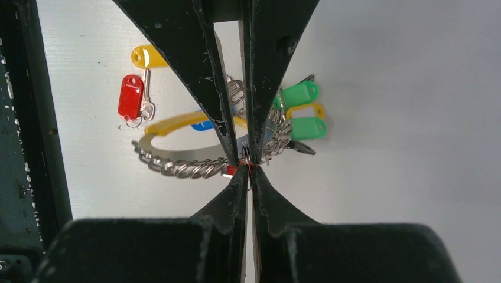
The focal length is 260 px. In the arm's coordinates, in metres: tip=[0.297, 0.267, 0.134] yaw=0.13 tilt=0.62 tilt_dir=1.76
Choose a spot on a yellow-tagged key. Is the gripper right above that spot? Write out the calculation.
Yellow-tagged key: at (312, 109)
Going straight down, the gripper lands at: (255, 126)
Error right in the picture: about 0.057 m
Error up in the picture: about 0.020 m
Picture right, in the arm's axes = (cos(yaw), sin(yaw)) = (cos(0.13), sin(0.13)) = (0.992, 0.130)
Picture up, in the arm's axes = (-sin(yaw), cos(yaw)) = (-0.130, 0.992)
Move = error right * picture right + error up * picture up = 0.057 * (0.992, 0.130) + 0.020 * (-0.130, 0.992) = (0.054, 0.027) m
Target = tip + move = (0.297, 0.267) + (0.054, 0.027) = (0.351, 0.294) m
Distance to move = sqrt(0.054^2 + 0.027^2) = 0.060 m
Lined up (within 0.02 m)? 0.060 >= 0.02, so no
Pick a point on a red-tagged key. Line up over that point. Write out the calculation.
Red-tagged key: at (133, 85)
Going straight down, the gripper lands at: (255, 126)
Error right in the picture: about -0.125 m
Error up in the picture: about 0.042 m
Picture right, in the arm's axes = (cos(yaw), sin(yaw)) = (cos(0.13), sin(0.13)) = (0.992, 0.130)
Picture up, in the arm's axes = (-sin(yaw), cos(yaw)) = (-0.130, 0.992)
Move = error right * picture right + error up * picture up = -0.125 * (0.992, 0.130) + 0.042 * (-0.130, 0.992) = (-0.129, 0.025) m
Target = tip + move = (0.297, 0.267) + (-0.129, 0.025) = (0.168, 0.292) m
Distance to move = sqrt((-0.129)^2 + 0.025^2) = 0.131 m
Lined up to begin with (within 0.02 m)? 0.131 >= 0.02, so no
